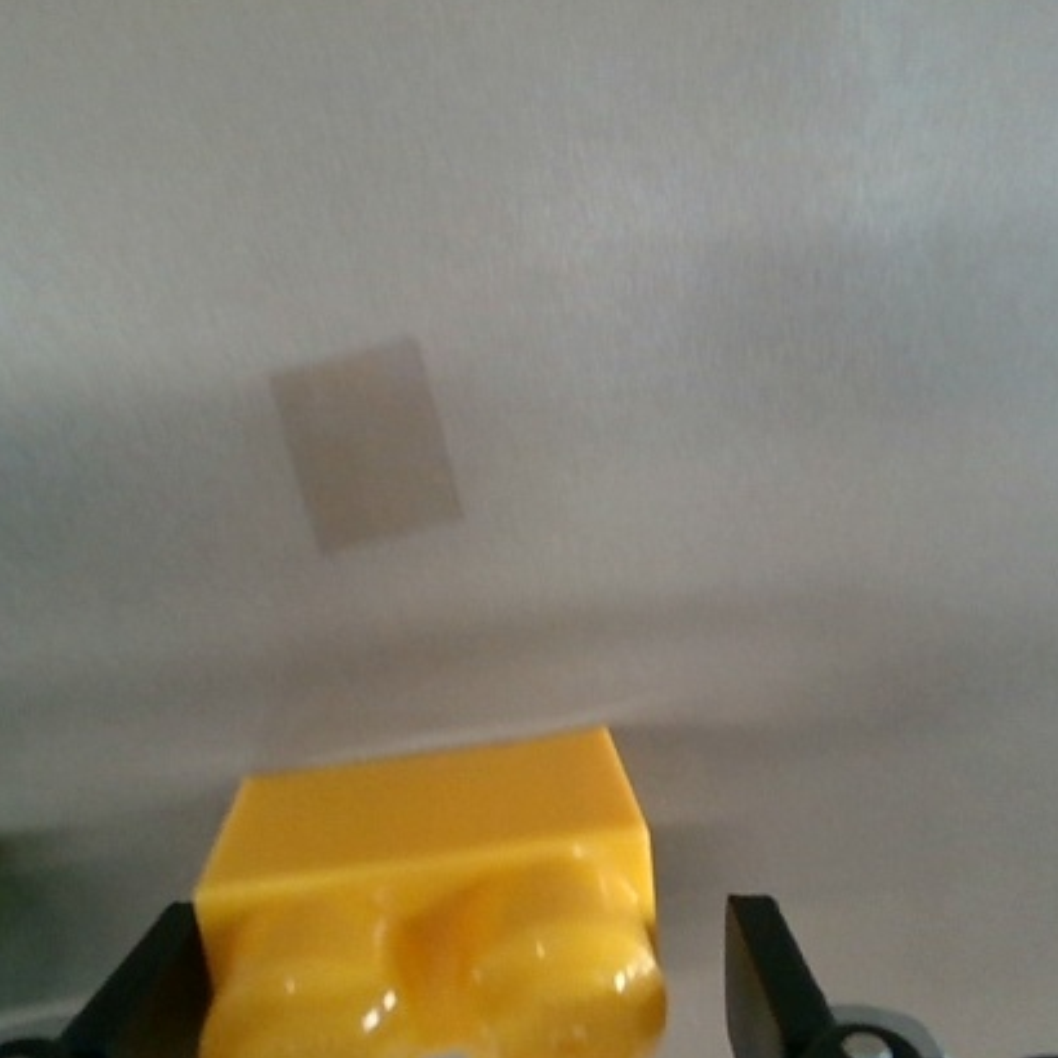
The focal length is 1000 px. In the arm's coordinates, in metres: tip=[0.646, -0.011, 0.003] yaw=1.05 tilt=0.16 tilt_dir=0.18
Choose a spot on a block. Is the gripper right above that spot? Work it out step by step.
Block: at (403, 909)
Spot straight below the gripper: (476, 931)
Gap right in the picture ≈ -0.010 m
Gap up in the picture ≈ 0.018 m
Picture right, in the arm's axes = (cos(yaw), sin(yaw)) = (cos(1.05), sin(1.05)) = (0.498, 0.867)
Picture up, in the arm's axes = (-sin(yaw), cos(yaw)) = (-0.867, 0.498)
Move = gap right × picture right + gap up × picture up = -0.010 × (0.498, 0.867) + 0.018 × (-0.867, 0.498) = (-0.021, 0.000) m
New position = tip + move = (0.646, -0.011) + (-0.021, 0.000) = (0.625, -0.011) m
Length of the move = √((-0.021)² + 0.000²) = 0.021 m
Lined up (within 0.02 m)? 0.021 ≥ 0.02, so no
